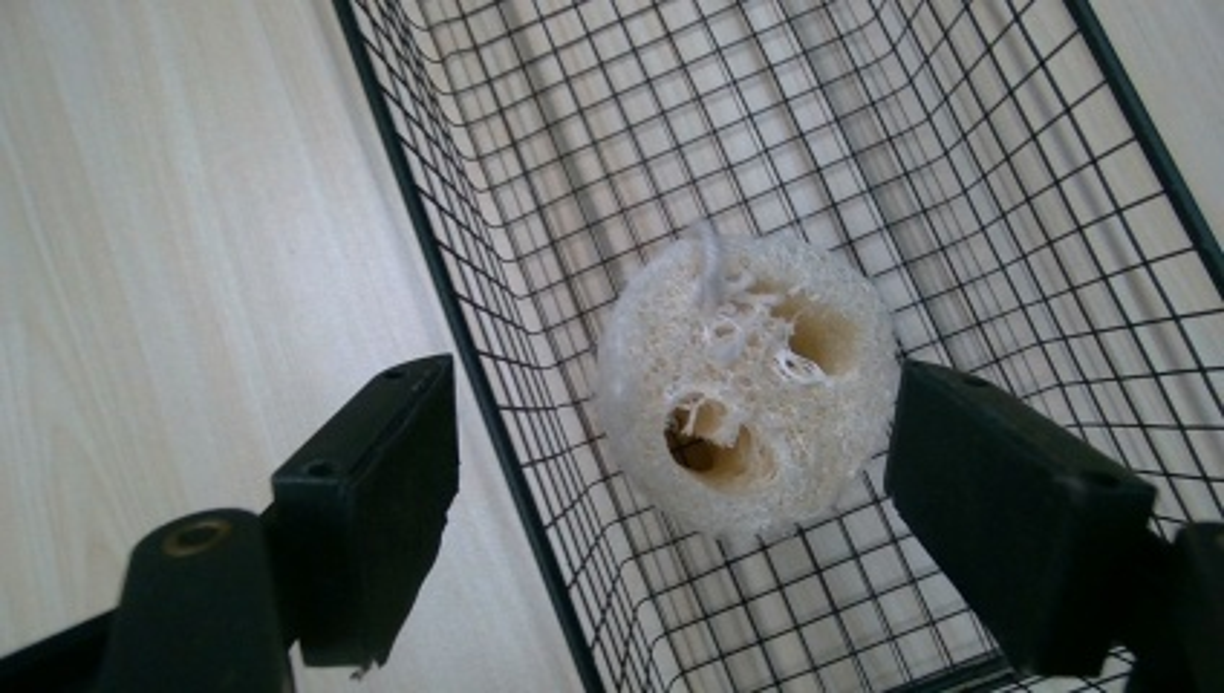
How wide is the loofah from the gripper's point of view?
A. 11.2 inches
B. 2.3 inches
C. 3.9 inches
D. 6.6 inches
B
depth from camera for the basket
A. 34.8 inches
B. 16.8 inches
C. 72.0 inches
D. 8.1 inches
D
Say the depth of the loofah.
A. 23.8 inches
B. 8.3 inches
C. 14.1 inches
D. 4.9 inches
D
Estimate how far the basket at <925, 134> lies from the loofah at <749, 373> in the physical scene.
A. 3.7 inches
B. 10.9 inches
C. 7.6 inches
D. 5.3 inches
D
